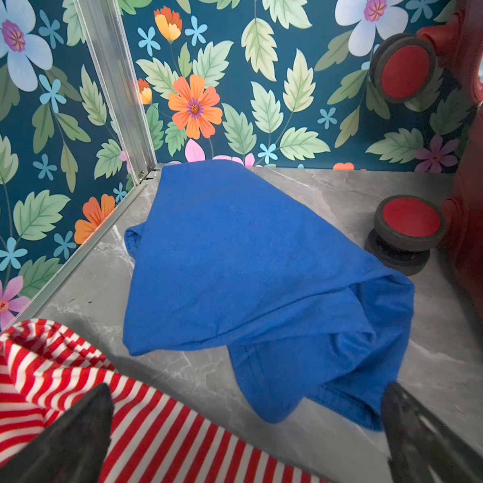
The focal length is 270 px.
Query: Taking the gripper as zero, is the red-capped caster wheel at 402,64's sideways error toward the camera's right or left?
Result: right
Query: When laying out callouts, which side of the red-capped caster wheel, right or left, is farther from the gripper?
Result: right
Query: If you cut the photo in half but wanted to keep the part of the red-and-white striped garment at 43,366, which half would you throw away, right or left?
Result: right
